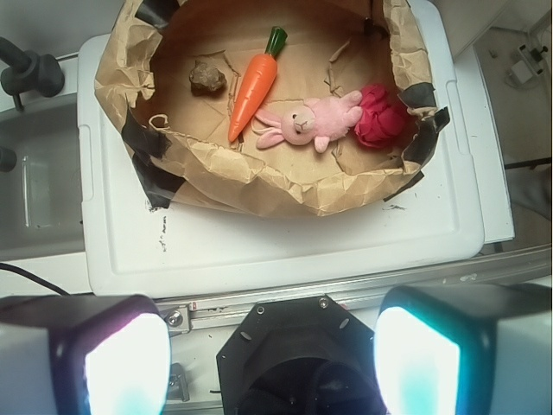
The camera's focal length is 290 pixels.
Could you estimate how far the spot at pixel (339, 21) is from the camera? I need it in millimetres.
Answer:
Approximately 282 millimetres.
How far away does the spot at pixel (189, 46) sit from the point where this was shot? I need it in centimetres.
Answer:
Somewhere near 29.4 centimetres.
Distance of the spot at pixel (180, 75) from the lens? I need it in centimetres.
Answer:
29.4 centimetres from the camera.
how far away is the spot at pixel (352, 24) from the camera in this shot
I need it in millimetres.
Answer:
Close to 280 millimetres.
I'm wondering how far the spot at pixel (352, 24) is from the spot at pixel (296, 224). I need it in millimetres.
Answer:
Just about 213 millimetres.
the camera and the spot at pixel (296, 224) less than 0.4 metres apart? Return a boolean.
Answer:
true
